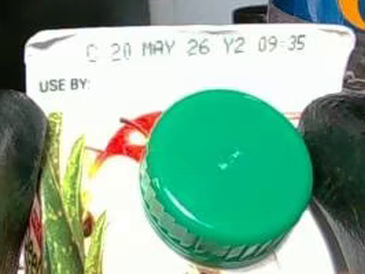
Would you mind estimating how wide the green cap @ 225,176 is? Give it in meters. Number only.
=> 0.03
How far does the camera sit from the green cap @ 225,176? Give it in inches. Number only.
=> 3
